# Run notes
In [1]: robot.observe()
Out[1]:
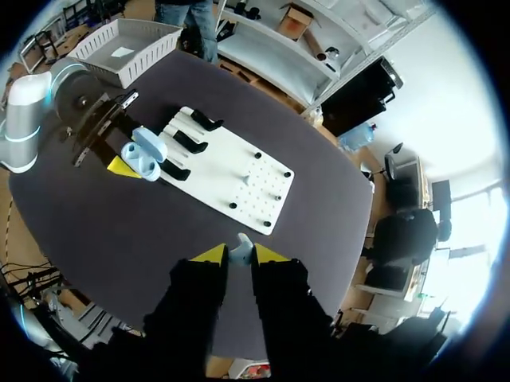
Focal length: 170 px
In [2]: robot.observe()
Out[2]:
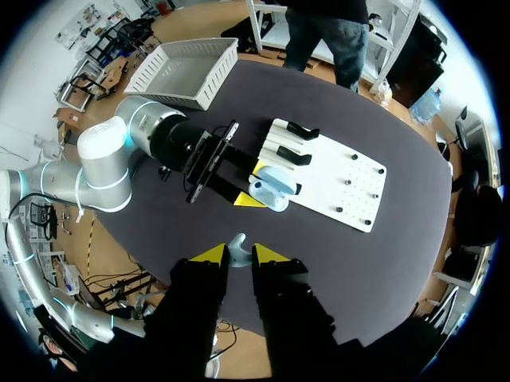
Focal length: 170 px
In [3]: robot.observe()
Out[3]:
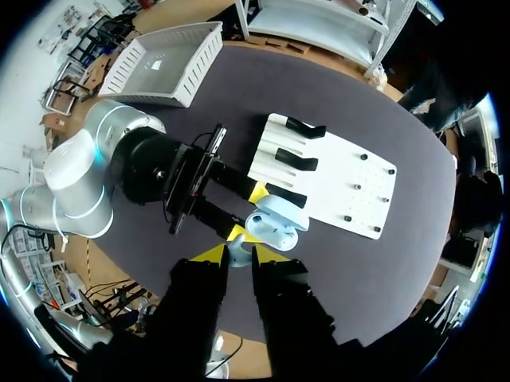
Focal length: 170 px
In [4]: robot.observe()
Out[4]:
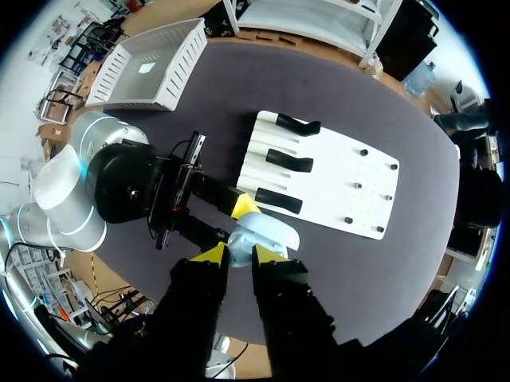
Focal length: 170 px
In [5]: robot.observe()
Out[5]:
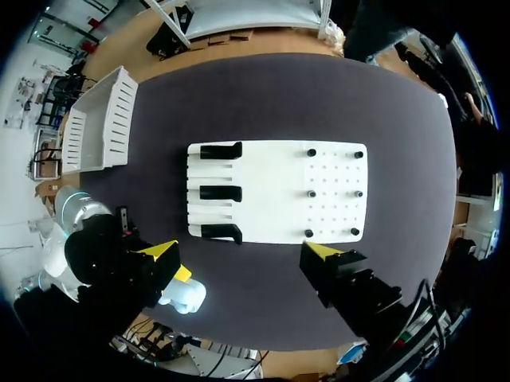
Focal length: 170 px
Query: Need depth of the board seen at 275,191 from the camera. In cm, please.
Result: Approximately 24.7cm.
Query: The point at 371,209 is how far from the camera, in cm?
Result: Approximately 22.2cm.
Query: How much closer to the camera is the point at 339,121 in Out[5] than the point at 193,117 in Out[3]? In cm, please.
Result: 9.7cm.
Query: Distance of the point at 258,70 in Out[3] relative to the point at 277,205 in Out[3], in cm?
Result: Approximately 32.6cm.
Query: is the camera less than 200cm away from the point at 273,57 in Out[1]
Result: Yes.
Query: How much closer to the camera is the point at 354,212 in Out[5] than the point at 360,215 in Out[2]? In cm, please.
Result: 7.1cm.
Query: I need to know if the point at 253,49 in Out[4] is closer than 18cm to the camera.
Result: No.
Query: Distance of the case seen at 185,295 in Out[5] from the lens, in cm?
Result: Approximately 11.0cm.
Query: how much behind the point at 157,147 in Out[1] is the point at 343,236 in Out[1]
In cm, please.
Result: Approximately 27.4cm.
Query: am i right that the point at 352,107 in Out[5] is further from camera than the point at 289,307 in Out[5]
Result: No.
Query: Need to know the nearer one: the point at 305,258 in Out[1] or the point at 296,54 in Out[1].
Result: The point at 305,258 in Out[1].
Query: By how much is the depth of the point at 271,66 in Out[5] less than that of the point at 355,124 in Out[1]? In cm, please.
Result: 106.8cm.
